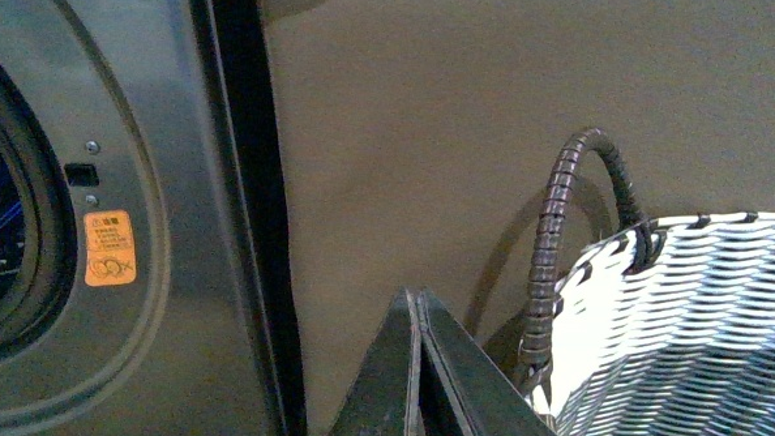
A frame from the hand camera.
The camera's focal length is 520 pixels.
(1) Along the approach direction, how far is the orange sticker past the fingertips?
Options: 19.1 cm | 10.1 cm
Solution: 19.1 cm
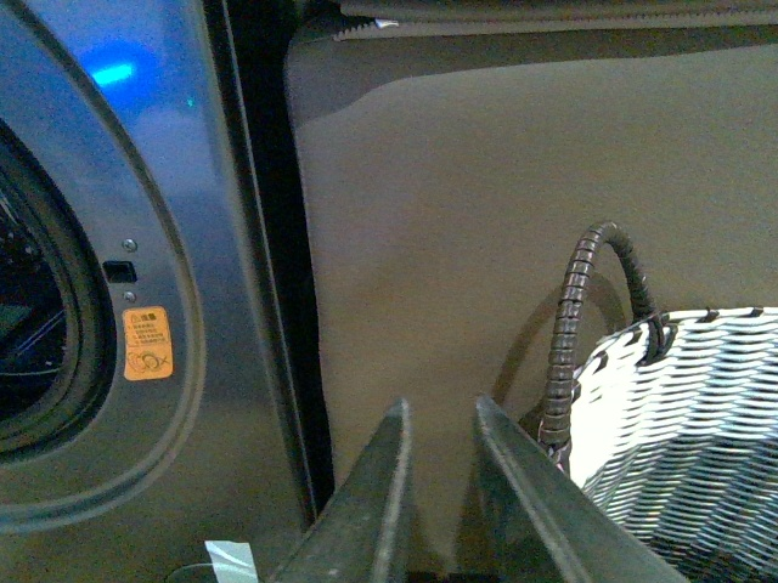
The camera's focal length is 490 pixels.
(2) Along the approach direction, how far is the dark handle past the fingertips?
Options: 4.4 cm | 21.5 cm | 12.7 cm | 7.5 cm
Solution: 7.5 cm
